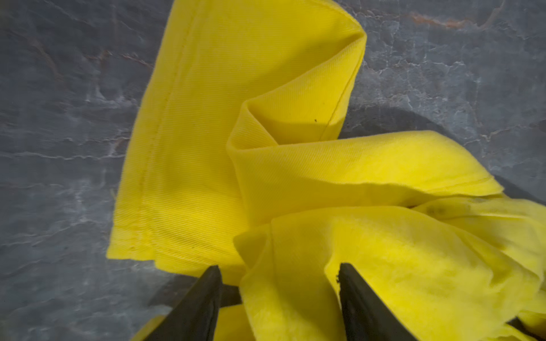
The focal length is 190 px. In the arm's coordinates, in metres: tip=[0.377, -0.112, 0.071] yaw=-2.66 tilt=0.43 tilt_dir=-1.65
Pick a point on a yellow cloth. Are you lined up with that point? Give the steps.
Yellow cloth: at (461, 252)
Where the gripper would land: (258, 229)
Offset right in the picture ≈ 0.122 m
Offset up in the picture ≈ -0.005 m
Picture right, in the arm's axes = (cos(yaw), sin(yaw)) = (cos(-2.66), sin(-2.66)) = (-0.886, -0.463)
Picture up, in the arm's axes = (-sin(yaw), cos(yaw)) = (0.463, -0.886)
Move = offset right · picture right + offset up · picture up = 0.122 · (-0.886, -0.463) + (-0.005) · (0.463, -0.886) = (-0.110, -0.052) m
Goal = tip + move = (0.377, -0.112) + (-0.110, -0.052) = (0.267, -0.164) m
Length of the move = √((-0.110)² + (-0.052)²) = 0.122 m
Lined up (within 0.02 m)? 0.122 ≥ 0.02, so no
